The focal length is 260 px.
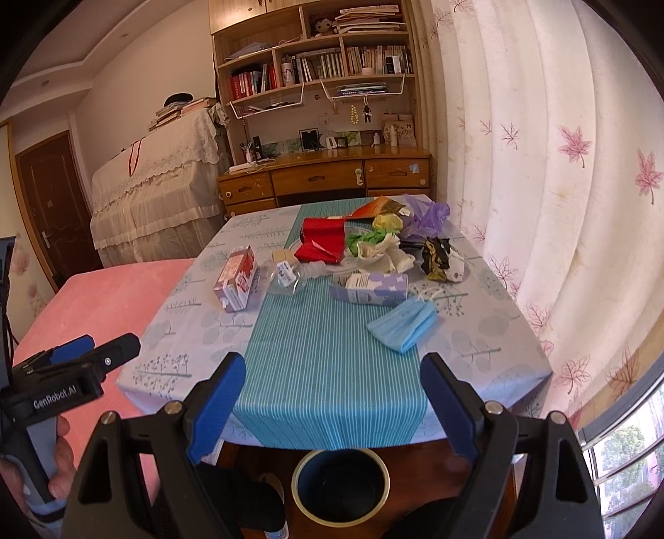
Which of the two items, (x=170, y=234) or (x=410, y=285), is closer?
(x=410, y=285)

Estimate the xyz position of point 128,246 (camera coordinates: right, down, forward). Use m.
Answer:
(-1.385, -0.263, 1.300)

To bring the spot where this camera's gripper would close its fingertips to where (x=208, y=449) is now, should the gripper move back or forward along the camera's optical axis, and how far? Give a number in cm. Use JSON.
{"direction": "back", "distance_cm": 6.1}

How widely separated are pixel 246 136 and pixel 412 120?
96.7 cm

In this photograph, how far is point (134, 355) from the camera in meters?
0.137

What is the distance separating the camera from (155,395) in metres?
0.236

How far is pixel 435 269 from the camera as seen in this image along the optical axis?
34.5 centimetres

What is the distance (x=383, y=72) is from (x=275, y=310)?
4.304ft

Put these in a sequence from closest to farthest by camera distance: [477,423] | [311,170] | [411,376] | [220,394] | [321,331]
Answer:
[477,423] < [220,394] < [411,376] < [321,331] < [311,170]

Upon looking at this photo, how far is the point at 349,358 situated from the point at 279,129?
1.487 meters

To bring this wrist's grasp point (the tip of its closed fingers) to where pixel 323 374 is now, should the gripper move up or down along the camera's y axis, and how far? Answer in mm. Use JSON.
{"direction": "down", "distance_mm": 57}

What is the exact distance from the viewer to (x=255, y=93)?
3.508ft

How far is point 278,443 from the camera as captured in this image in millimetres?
281

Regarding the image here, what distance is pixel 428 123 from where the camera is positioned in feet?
2.951

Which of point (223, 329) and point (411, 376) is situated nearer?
point (411, 376)

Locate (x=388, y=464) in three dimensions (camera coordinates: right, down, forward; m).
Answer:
(0.172, 0.551, 0.626)

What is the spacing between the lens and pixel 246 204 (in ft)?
3.904

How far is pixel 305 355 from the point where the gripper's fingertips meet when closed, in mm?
157

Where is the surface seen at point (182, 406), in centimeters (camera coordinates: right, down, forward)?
(-5.3, 4.3, 7.2)

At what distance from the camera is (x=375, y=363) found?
260mm

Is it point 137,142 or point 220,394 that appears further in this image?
point 137,142

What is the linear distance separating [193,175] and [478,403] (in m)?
1.399

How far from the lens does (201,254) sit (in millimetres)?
513

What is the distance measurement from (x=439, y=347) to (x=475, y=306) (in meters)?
0.092

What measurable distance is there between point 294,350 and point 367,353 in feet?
0.273

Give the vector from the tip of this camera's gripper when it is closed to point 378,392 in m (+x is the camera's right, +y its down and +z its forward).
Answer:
(0.044, 0.069, 0.104)

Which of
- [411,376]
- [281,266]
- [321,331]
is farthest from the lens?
[281,266]
